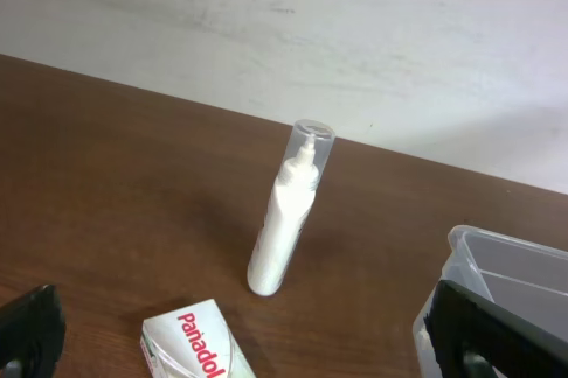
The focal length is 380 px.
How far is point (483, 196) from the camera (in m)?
0.56
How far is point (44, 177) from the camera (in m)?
0.38
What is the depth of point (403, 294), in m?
0.35
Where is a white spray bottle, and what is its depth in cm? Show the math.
Position in the image: (312, 137)
Edge pixels: (269, 202), (306, 214)
Size in pixels = sqrt((306 - 269)**2 + (214 - 202)**2) = 39 px
Real size ~ 2.8 cm
Depth = focal length * real size / size in pixels = 380 * 2.8 / 39 = 27.3 cm
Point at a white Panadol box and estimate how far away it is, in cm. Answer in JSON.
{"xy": [191, 348], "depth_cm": 22.7}
